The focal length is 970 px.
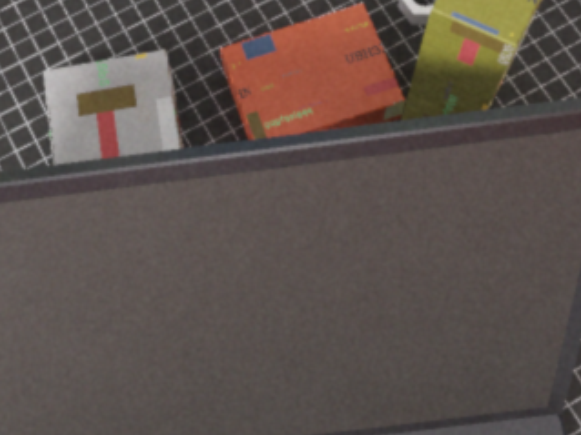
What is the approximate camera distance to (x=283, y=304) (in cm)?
41.7

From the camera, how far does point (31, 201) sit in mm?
353

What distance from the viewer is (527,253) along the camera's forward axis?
16.13 inches

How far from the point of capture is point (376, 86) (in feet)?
1.798

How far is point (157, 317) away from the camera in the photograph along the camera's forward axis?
41.3cm

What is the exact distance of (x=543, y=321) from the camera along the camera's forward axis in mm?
448

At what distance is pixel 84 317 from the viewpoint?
408 millimetres

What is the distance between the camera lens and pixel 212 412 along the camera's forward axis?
0.474m

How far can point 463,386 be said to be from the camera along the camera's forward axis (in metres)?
0.482
